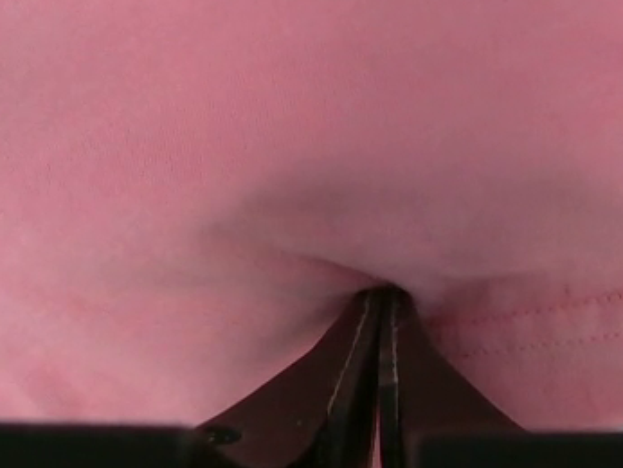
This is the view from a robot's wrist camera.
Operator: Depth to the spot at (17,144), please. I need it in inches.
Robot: 5.7
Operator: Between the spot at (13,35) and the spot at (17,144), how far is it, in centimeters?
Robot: 2.1
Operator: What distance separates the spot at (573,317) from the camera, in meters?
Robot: 0.126
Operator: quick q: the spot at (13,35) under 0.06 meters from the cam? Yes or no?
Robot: No.
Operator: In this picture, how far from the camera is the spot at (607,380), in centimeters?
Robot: 12.5
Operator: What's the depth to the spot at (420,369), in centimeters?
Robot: 9.8
